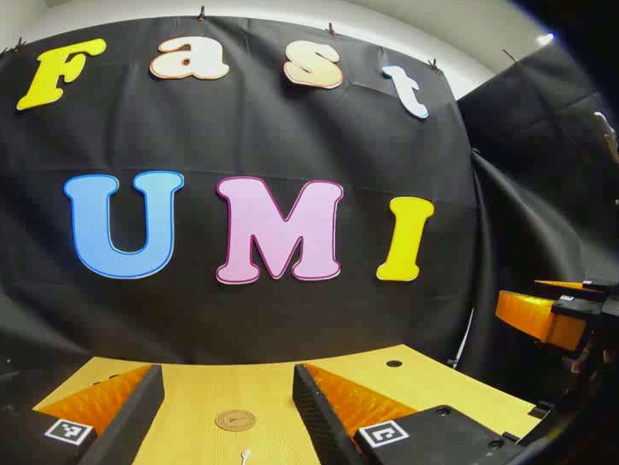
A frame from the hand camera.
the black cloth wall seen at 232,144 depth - 692 mm
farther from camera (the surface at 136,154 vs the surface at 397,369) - the surface at 397,369
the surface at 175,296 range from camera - 641 mm
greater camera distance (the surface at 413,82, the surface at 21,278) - the surface at 413,82
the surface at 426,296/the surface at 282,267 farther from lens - the surface at 426,296
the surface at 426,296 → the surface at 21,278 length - 1311 mm
